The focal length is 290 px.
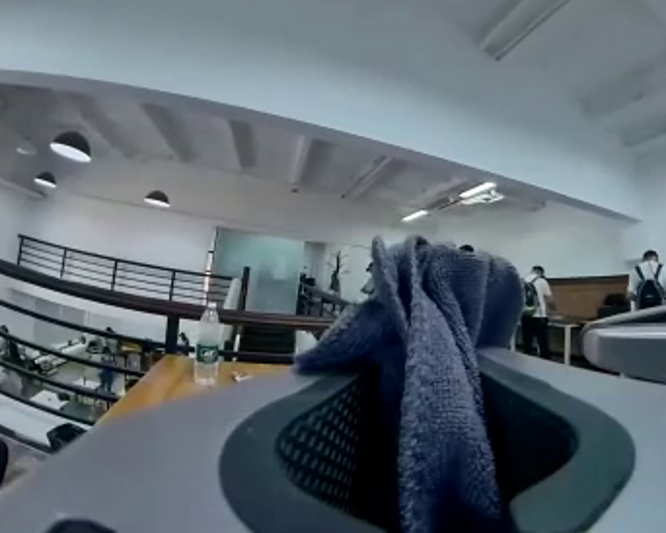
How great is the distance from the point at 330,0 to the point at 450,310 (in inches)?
101.43

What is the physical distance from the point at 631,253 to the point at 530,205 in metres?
2.00

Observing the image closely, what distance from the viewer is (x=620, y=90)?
180.5cm

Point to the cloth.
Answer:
[433,380]

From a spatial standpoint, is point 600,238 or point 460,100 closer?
point 460,100

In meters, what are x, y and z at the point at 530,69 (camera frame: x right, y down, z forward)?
(1.923, -1.975, 2.074)

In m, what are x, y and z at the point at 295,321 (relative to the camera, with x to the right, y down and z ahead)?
(-0.209, 0.303, 1.670)

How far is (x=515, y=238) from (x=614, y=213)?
93.96 inches

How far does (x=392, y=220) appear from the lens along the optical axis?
20.390 feet

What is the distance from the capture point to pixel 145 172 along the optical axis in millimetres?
5650

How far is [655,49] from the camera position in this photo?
3.848 ft

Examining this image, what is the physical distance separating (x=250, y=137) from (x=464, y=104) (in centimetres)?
400.8

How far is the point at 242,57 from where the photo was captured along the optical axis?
159.2cm

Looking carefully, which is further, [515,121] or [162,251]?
[162,251]

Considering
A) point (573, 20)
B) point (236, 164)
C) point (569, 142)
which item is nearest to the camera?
point (573, 20)

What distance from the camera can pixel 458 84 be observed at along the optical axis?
191.2 cm

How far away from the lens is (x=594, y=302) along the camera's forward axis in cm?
323.9

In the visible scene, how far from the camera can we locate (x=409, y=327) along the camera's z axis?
0.08 m
